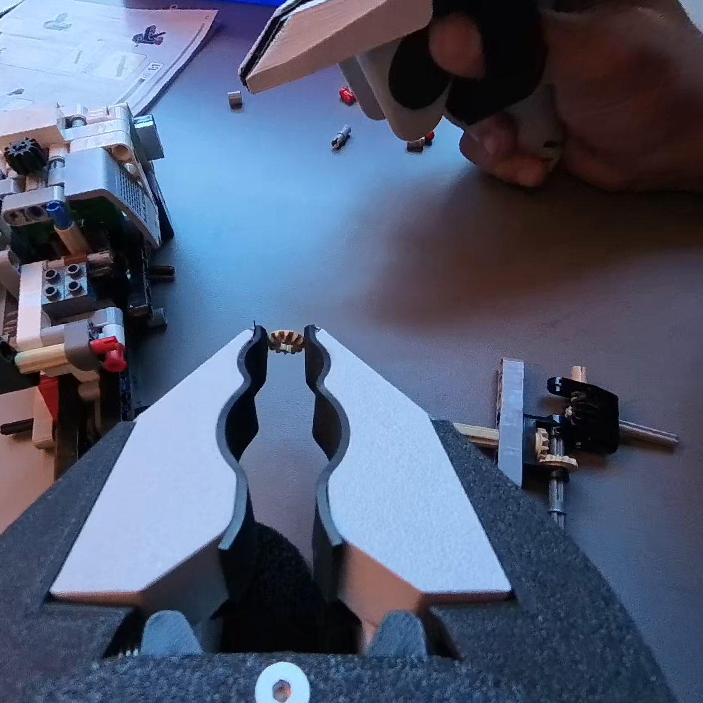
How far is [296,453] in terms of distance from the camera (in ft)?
0.559

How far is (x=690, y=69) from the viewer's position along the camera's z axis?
0.207 meters

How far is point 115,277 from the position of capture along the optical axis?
17.2 cm

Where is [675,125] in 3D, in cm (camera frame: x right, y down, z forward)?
(13.3, -9.4, 21.9)

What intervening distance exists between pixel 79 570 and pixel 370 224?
209 millimetres

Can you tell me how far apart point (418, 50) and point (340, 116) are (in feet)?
0.398

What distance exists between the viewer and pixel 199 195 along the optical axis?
0.802ft

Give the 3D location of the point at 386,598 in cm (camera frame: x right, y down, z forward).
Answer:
(0.5, 3.7, 6.6)

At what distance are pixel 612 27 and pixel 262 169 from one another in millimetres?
162

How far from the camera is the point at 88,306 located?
0.150 meters

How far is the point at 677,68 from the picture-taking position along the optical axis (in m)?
0.204

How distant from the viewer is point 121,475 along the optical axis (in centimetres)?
7.5

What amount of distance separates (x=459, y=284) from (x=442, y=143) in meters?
0.103

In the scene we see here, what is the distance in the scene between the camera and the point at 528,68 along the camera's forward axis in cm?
17.9

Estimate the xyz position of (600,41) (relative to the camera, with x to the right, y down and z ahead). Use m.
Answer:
(0.090, -0.115, 0.192)

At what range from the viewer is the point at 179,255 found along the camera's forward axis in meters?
0.221
